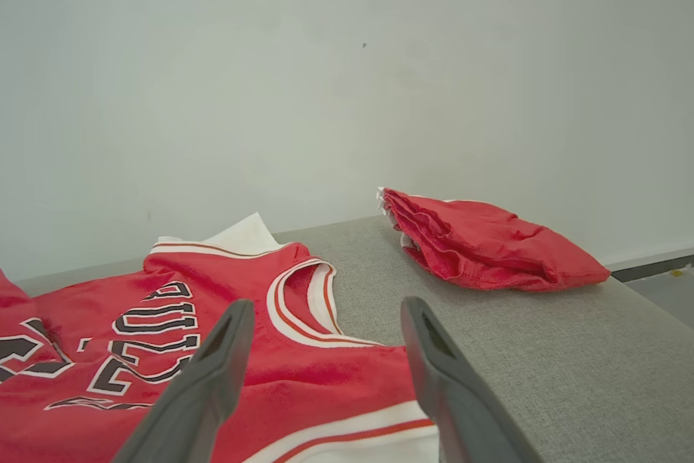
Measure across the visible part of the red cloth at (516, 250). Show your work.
True size ≈ 16.6 cm
Endpoints: (404, 234), (599, 263)
Size in pixels = √((599 − 404)² + (263 − 234)²) = 197 px
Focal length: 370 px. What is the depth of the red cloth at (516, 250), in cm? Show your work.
Depth = focal length × true size ÷ size in pixels = 370 × 16.6 ÷ 197 = 31.2 cm
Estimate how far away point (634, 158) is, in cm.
69.4
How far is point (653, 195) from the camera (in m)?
0.744
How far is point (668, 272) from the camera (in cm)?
87.7
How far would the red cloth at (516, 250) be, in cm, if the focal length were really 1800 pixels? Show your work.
Depth = focal length × true size ÷ size in pixels = 1800 × 16.6 ÷ 197 = 151.7 cm
